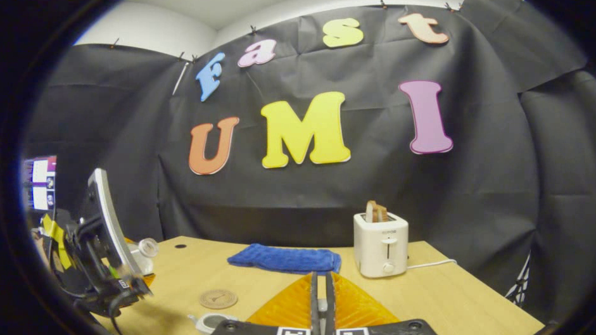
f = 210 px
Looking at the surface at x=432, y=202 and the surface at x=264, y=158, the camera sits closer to the surface at x=432, y=202.
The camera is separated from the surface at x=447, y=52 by 54 cm.
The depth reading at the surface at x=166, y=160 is 104 cm.
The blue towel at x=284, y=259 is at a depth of 56 cm.
